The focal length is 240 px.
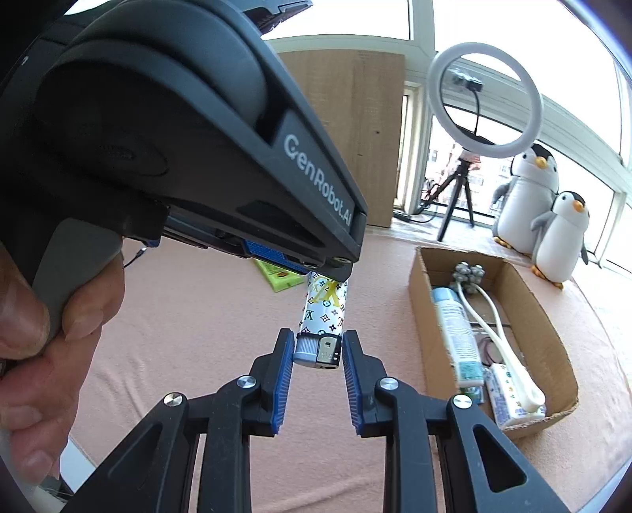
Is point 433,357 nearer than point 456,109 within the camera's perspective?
Yes

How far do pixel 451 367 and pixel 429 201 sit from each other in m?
0.47

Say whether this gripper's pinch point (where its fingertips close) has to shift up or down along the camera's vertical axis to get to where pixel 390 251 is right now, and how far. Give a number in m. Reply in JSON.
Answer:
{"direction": "up", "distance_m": 0.077}

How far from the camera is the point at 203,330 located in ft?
0.89

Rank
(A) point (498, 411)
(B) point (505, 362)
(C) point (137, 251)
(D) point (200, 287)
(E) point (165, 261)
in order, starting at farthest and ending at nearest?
(C) point (137, 251), (E) point (165, 261), (D) point (200, 287), (B) point (505, 362), (A) point (498, 411)

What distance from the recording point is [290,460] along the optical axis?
0.517 feet

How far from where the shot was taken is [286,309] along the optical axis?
30.6 cm

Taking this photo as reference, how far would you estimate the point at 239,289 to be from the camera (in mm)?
335

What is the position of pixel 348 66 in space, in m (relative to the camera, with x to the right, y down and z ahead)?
(0.066, -0.438, 0.375)

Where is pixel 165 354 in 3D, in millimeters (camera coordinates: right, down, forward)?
(-177, 94, 235)

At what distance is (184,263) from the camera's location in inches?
15.15

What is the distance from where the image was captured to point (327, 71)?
388mm

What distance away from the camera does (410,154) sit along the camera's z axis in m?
0.51

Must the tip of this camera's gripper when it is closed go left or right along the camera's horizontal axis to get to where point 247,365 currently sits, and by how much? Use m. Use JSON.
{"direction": "left", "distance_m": 0.074}

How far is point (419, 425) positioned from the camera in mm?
57

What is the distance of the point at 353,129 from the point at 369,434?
0.52 m

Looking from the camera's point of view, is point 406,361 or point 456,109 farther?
point 456,109

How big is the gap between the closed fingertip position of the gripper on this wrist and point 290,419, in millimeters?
115

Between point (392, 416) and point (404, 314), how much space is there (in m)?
0.25

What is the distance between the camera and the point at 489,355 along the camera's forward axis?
0.23m

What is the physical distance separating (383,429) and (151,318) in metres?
0.33

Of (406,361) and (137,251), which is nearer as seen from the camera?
(406,361)

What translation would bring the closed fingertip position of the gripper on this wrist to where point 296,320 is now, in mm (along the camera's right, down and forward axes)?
(-26, 20, 162)

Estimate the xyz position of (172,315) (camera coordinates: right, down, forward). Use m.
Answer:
(-0.195, 0.056, 0.287)

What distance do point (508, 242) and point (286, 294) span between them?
54.6 cm

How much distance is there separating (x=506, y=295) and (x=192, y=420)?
400 millimetres

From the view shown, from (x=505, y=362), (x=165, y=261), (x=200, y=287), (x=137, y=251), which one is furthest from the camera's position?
(x=137, y=251)
